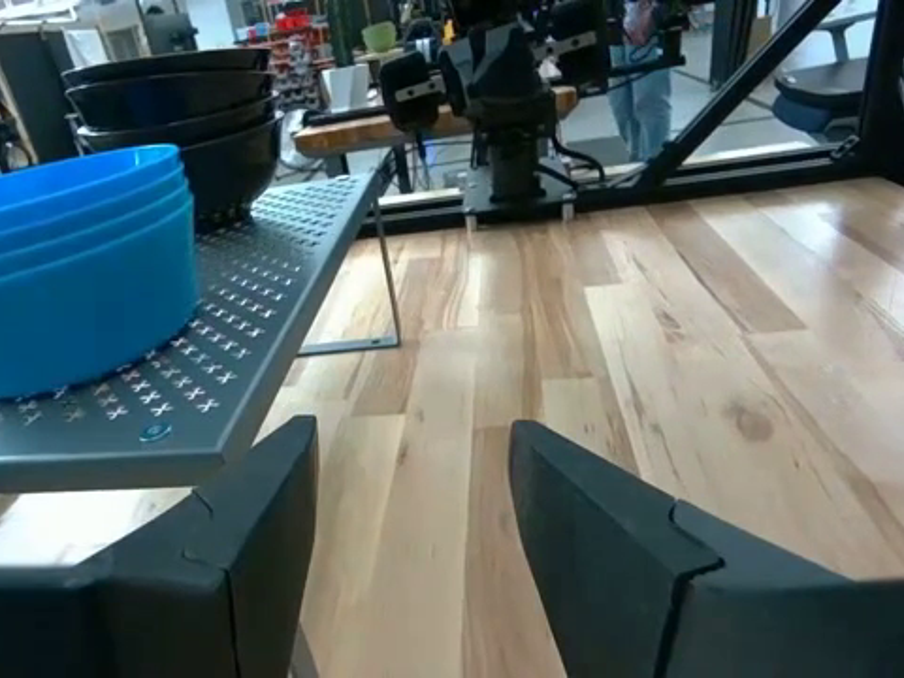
Input: How far do the arm's fingertips sit from the blue bowl at x=23, y=332?
A. 5.8 in
B. 9.1 in
C. 3.7 in
D. 14.3 in
Output: A. 5.8 in
